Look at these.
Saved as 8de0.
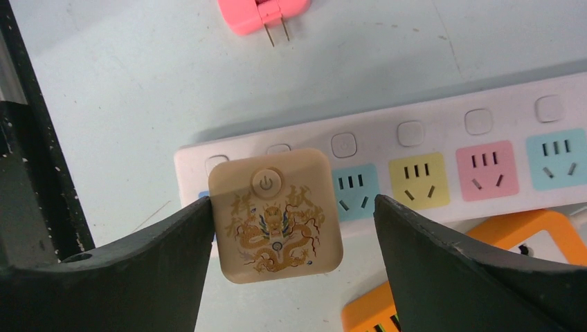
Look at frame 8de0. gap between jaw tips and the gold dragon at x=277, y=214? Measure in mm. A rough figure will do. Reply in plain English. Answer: Straight-line range from the fingertips to the gold dragon at x=277, y=214: 20 mm.
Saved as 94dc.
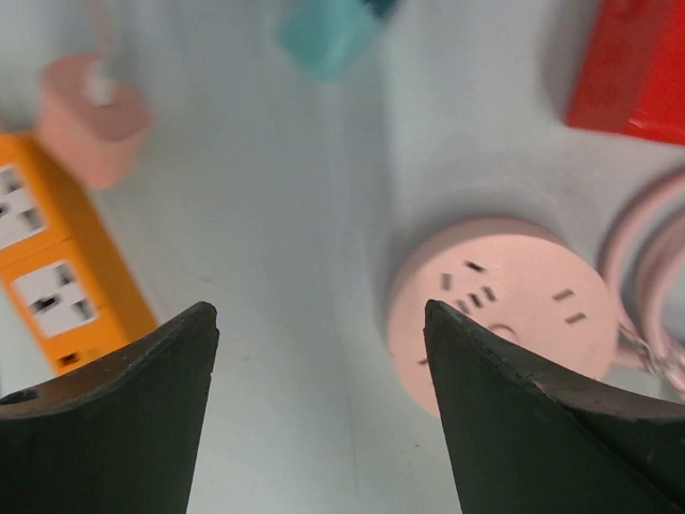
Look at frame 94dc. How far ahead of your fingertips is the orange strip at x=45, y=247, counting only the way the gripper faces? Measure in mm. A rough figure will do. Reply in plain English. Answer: Ignoring sideways offset, the orange strip at x=45, y=247 is ahead of the fingertips along the gripper's axis by 62 mm.
